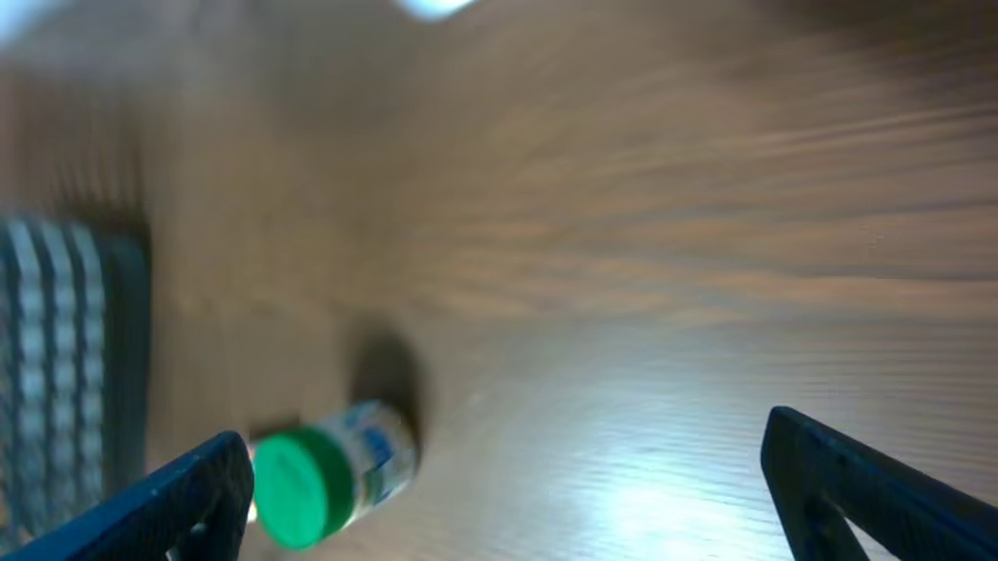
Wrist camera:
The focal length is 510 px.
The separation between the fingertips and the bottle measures 0.225 m.
